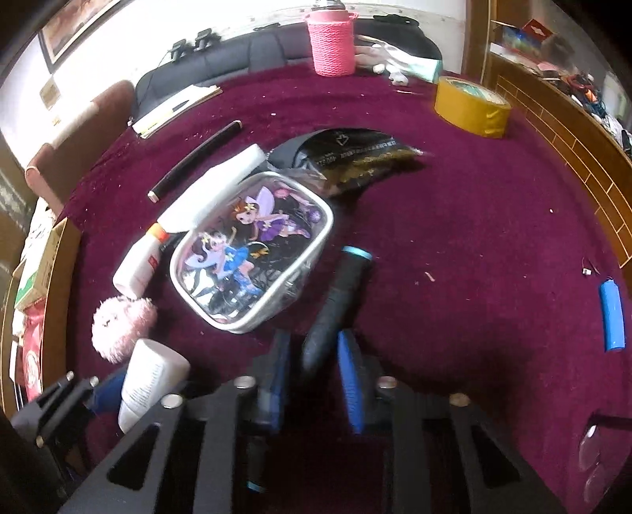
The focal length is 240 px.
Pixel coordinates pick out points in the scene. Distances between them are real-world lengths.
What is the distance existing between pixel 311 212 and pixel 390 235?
57 mm

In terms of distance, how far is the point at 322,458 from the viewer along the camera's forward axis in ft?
0.321

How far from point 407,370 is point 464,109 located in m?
0.301

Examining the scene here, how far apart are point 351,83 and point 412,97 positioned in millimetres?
109

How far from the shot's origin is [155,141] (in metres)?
0.310

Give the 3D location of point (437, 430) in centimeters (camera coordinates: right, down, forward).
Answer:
(4.2, 5.3, 6.1)

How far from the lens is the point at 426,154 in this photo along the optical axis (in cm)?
19.9

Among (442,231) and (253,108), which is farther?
(253,108)

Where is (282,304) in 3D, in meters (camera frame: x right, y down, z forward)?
(-0.016, 0.017, 0.127)

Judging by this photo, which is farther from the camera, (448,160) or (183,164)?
(183,164)

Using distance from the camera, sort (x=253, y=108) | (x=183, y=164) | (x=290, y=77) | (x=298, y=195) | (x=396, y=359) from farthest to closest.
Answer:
(x=290, y=77)
(x=253, y=108)
(x=183, y=164)
(x=298, y=195)
(x=396, y=359)

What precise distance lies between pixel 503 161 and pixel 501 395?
24.3 centimetres

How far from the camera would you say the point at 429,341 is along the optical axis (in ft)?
0.397

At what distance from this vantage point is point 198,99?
36.6 centimetres

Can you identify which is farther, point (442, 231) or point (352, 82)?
point (352, 82)

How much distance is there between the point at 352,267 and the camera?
137 millimetres

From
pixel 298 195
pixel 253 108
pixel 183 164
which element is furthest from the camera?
pixel 253 108

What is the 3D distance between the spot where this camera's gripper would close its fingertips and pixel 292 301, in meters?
0.024

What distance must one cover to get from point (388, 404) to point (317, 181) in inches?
4.67

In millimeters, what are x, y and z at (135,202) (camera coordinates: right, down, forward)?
(-210, -83, 224)

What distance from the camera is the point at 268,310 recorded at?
120 millimetres

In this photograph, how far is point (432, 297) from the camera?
0.436ft

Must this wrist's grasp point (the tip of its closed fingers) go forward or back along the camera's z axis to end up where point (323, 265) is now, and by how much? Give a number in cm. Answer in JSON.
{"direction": "forward", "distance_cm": 2.3}

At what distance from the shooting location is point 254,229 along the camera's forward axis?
133 mm

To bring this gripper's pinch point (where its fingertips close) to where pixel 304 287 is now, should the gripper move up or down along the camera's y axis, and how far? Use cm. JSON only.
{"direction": "up", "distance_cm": 2.7}

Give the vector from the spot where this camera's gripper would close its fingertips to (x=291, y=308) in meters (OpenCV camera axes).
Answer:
(-0.013, -0.015, 0.012)

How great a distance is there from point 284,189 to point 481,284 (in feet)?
0.467
